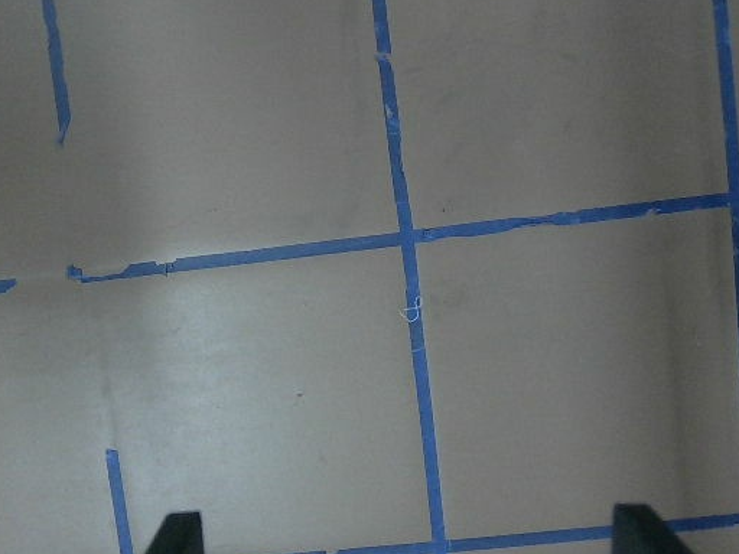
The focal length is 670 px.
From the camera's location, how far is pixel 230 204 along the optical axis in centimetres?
50.1

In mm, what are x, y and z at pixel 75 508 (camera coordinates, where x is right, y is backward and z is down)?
(-232, -524, 183)

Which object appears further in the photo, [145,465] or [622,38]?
[145,465]

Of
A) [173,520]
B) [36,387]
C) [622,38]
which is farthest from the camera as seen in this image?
[36,387]

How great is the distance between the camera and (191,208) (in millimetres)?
502

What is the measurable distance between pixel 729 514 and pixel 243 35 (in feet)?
1.670

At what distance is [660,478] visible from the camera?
50.9 cm

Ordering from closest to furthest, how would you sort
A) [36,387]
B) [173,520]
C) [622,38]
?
1. [173,520]
2. [622,38]
3. [36,387]

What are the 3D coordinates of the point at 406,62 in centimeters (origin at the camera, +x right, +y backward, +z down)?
(2.7, -48.8, -15.5)

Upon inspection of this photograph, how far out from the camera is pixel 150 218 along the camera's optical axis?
0.504 metres

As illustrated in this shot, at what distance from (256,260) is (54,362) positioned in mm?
178

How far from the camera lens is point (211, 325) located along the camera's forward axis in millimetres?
509

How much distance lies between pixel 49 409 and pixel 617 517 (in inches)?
19.06

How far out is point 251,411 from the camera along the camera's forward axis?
51.4 cm

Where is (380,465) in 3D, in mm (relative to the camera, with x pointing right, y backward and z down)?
(8, -514, 145)

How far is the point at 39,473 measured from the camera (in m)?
0.522

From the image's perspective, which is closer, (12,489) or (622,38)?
(622,38)

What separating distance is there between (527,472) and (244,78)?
36.3 cm

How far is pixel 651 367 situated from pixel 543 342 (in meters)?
0.082

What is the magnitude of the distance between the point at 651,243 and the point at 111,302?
15.96 inches

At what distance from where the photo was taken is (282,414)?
1.684 ft

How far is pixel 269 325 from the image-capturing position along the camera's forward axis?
50.8 centimetres
